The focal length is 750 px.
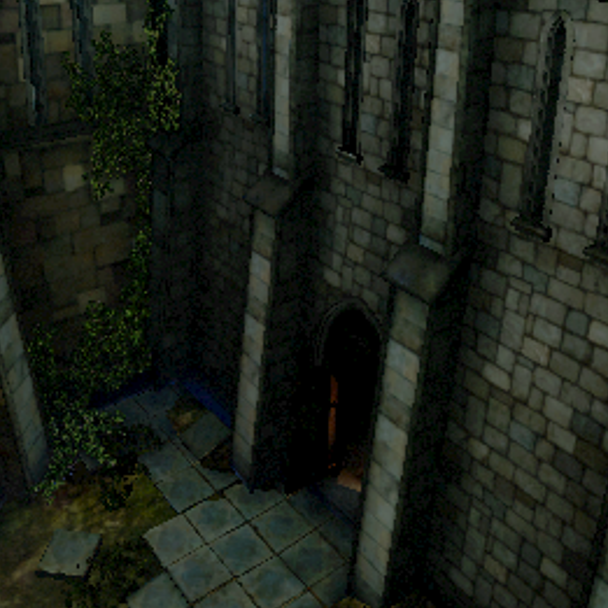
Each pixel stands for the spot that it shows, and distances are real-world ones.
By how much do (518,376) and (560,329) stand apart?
95cm

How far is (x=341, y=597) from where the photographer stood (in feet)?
40.8

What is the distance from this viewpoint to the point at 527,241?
9187 mm

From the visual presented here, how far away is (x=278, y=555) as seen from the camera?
42.7 feet

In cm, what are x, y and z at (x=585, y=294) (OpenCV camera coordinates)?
(319, -19, 882)

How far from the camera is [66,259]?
14.5 meters

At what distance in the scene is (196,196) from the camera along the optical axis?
14832mm

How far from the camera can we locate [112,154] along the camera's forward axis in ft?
46.3

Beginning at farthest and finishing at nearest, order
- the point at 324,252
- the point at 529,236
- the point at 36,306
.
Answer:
the point at 36,306 → the point at 324,252 → the point at 529,236

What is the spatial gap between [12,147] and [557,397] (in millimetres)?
9682

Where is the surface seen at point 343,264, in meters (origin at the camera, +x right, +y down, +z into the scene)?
(0.61, -0.70, 11.96)

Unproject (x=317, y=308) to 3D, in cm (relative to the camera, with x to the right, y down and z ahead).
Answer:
(22, -2, 1276)

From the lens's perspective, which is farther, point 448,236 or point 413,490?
point 413,490

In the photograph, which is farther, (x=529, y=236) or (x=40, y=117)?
(x=40, y=117)

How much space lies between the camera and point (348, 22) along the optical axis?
10.2m

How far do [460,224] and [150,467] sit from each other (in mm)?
7926

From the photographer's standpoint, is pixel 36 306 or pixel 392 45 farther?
pixel 36 306

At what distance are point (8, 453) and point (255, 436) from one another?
167 inches

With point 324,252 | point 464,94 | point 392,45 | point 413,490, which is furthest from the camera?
point 324,252

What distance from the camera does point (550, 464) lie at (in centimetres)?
990

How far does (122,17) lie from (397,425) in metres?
8.70

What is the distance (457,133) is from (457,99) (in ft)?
1.40

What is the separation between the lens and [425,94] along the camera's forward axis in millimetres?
9027
